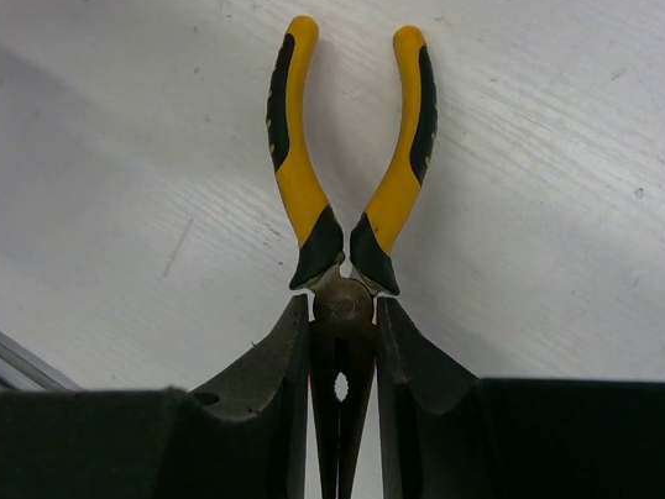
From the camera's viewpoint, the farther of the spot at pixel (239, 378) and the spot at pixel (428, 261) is the spot at pixel (428, 261).
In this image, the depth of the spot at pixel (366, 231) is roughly 15.1 centimeters.
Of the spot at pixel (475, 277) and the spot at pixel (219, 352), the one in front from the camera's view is the spot at pixel (475, 277).
